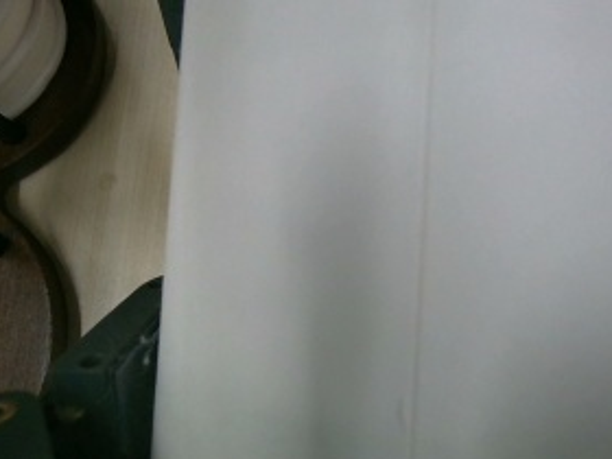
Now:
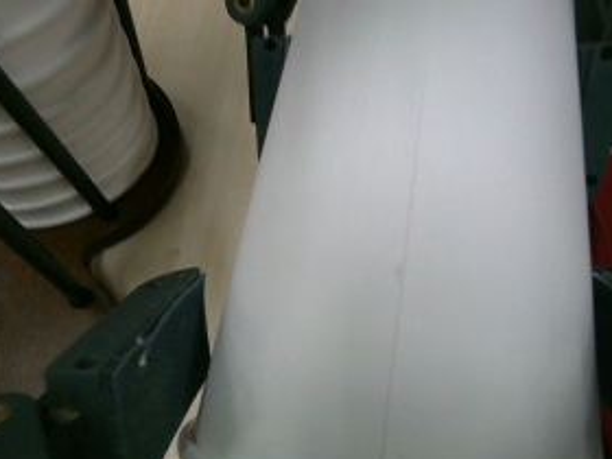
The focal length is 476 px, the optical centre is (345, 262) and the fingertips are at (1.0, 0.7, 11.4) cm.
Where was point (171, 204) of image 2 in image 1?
[98, 117]
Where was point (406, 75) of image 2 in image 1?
out of view
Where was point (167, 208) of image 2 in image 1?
[93, 123]
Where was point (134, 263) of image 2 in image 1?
[59, 195]
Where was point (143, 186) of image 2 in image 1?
[54, 95]
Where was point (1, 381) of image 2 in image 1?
out of view
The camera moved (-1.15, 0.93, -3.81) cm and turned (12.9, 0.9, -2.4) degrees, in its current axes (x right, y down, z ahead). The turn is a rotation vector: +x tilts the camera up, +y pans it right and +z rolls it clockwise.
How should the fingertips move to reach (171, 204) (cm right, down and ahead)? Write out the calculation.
In image 1: (98, 117)
Lens distortion: small
Without the rotation = (98, 117) rotated by (-12.9, -0.9, 2.4) degrees = (103, 218)
Shift in x = 103 − 171 = -68 px
Pixels from centre = 103 − 345 = -242 px
Depth = (focal length × move right − pixels from centre × move ahead) ÷ shift = (476 × (-1.15) − (-242) × (-3.81)) ÷ (-68) = (-547.4 − 922.02) ÷ (-68) = -1469.42 ÷ (-68) = 21.6 cm
Right of the camera = (x − centre x) × depth ÷ focal length = (171 − 345) × 21.6 ÷ 476 = -7.9 cm
Down from the camera = (y − centre y) × depth ÷ focal length = (204 − 262) × 21.6 ÷ 476 = -2.6 cm
Offset = (right, down, depth) − fingertips = (-7.9, -2.6, 21.6) − (1.0, 0.7, 11.4) = (-8.9, -3.3, 10.2) cm
Between the fingers? no
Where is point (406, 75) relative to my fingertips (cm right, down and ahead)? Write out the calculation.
In image 1: out of view, so can't triangulate
Estimated depth ≈ 7.8 cm
Right of the camera = (x − centre x) × depth ÷ focal length = (406 − 345) × 7.8 ÷ 476 = 1.0 cm
Down from the camera = (y − centre y) × depth ÷ focal length = (75 − 262) × 7.8 ÷ 476 = -3.1 cm
Offset = (right, down, depth) − fingertips = (1.0, -3.1, 7.8) − (1.0, 0.7, 11.4) = (0.0, -3.8, -3.6) cm
Between the fingers? no
